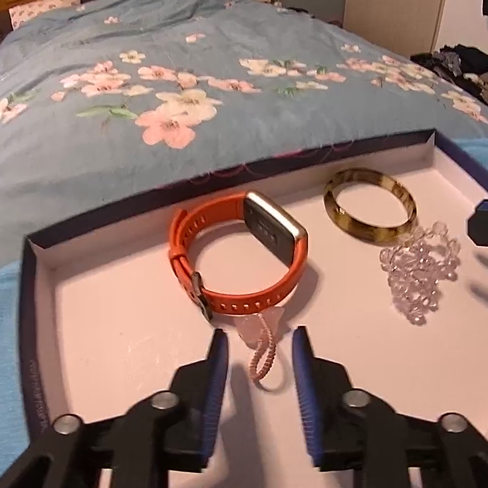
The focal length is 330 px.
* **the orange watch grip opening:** 64 mm
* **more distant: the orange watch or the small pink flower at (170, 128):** the small pink flower
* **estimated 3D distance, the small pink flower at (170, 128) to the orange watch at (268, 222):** 263 mm
